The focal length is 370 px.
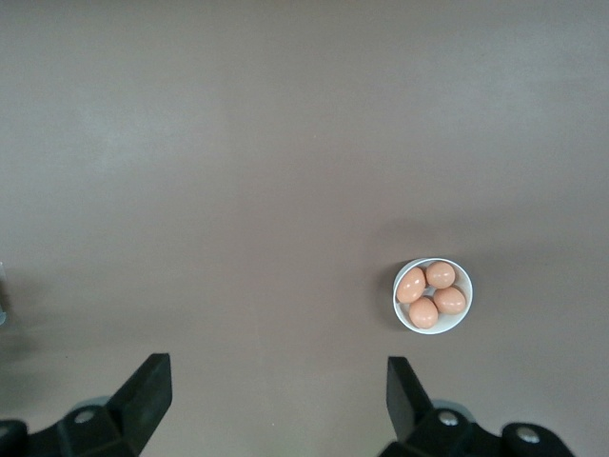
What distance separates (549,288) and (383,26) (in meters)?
0.484

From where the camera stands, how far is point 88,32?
504mm

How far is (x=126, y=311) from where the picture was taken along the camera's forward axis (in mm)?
583

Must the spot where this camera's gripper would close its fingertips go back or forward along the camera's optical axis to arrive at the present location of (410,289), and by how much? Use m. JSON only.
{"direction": "forward", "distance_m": 0.378}

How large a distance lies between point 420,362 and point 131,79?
0.623 m

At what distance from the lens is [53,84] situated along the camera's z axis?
51.6 cm

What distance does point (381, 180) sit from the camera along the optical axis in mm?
554

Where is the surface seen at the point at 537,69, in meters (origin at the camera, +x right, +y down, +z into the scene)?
(0.333, -0.232, 0.528)

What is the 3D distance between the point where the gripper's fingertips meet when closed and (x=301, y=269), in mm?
414

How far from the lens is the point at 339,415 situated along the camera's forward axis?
62.8 centimetres

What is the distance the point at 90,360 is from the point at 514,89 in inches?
30.77

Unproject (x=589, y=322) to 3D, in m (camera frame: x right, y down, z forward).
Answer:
(0.470, 0.153, 0.606)

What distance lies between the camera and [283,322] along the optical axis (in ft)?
1.948

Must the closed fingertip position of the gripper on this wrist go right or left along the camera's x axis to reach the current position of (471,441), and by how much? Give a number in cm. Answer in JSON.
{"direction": "right", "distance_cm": 5.5}

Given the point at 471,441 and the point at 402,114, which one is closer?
the point at 471,441

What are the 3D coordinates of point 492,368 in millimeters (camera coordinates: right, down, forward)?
(314, 235, 618)

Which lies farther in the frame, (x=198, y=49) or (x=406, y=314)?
(x=406, y=314)

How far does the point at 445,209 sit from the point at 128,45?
1.697 ft

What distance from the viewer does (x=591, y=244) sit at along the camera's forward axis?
0.580 metres

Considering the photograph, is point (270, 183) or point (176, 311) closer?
point (270, 183)

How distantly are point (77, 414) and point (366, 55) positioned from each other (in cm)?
53.3

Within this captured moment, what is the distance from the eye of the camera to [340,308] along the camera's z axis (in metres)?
0.591

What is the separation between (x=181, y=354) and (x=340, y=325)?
0.264 meters

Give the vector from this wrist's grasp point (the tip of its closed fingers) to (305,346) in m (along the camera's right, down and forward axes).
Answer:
(0.009, 0.130, 0.439)

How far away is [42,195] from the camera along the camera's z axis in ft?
1.790
